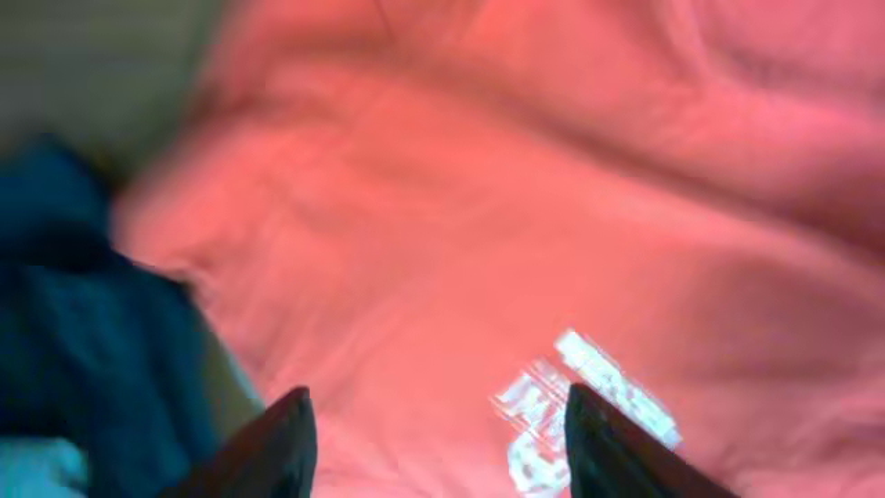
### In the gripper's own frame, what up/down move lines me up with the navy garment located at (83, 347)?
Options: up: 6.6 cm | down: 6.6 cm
down: 6.6 cm

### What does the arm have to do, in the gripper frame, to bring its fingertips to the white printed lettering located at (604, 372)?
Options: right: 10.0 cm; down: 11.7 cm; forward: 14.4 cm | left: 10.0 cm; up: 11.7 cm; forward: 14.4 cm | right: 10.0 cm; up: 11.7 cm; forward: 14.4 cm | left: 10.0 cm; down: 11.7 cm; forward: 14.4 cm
right: 10.0 cm; down: 11.7 cm; forward: 14.4 cm

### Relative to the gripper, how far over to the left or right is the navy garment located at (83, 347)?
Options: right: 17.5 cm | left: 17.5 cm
left: 17.5 cm

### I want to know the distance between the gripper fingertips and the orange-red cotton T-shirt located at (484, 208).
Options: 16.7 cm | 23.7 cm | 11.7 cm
16.7 cm

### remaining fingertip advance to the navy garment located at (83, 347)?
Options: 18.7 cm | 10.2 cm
10.2 cm

